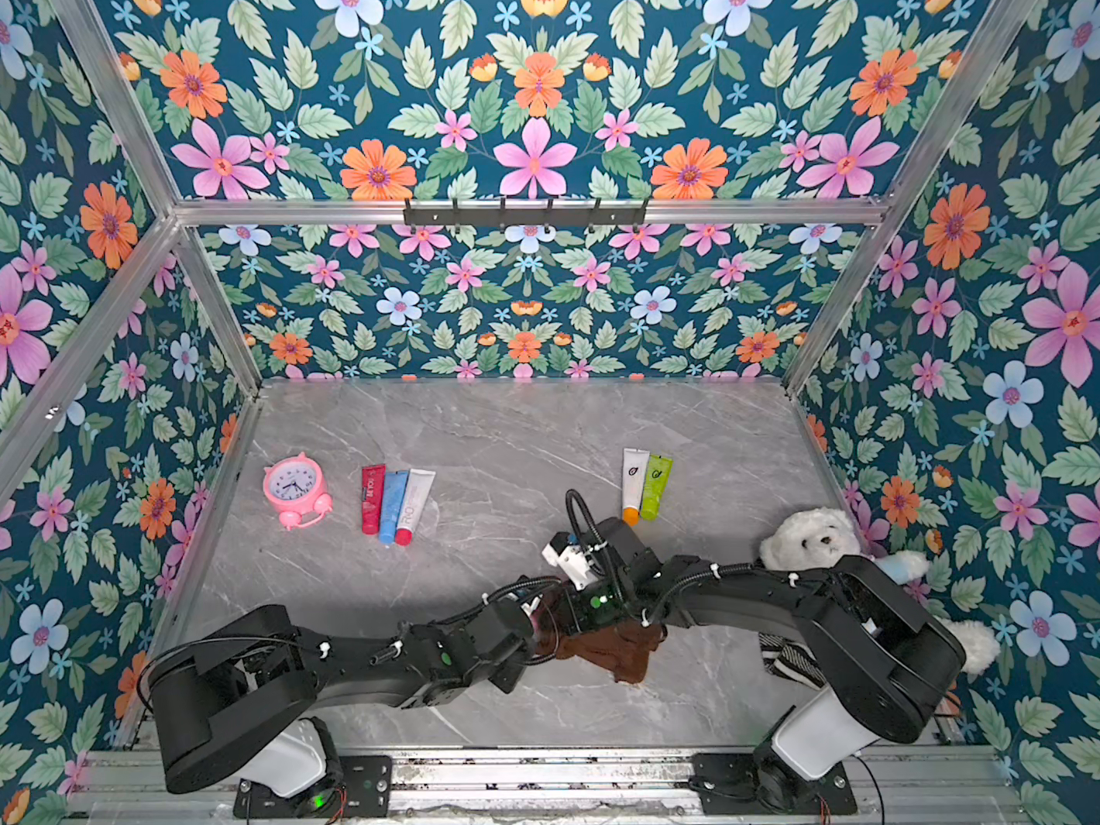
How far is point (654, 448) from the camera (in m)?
1.10
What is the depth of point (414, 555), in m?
0.98
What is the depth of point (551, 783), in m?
0.76
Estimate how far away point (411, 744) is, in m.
0.80
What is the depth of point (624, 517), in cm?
99.4
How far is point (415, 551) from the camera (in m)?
0.98
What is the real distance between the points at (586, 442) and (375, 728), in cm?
61.8
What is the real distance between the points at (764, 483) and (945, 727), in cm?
43.9
